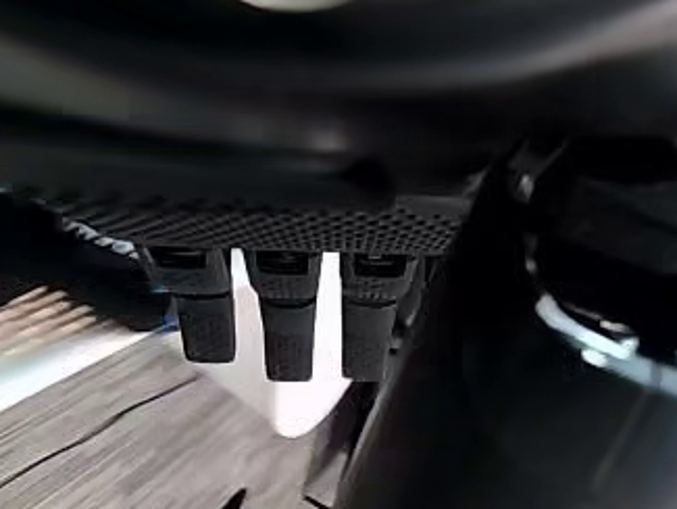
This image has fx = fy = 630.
The surface at <51, 44> and the surface at <436, 324>: distance?
[A] 2 cm
[B] 4 cm
Answer:
[B]
how far is it the surface at <459, 174> to the surface at <540, 464>
[A] 1 cm
[B] 3 cm
Answer:
[B]
Depth of the surface at <51, 44> from the viewer?
[A] 5 cm
[B] 21 cm
[C] 11 cm
[D] 42 cm
Answer:
[A]
Distance from the surface at <557, 318> to the surface at <530, 74>?
[A] 1 cm
[B] 2 cm
Answer:
[B]
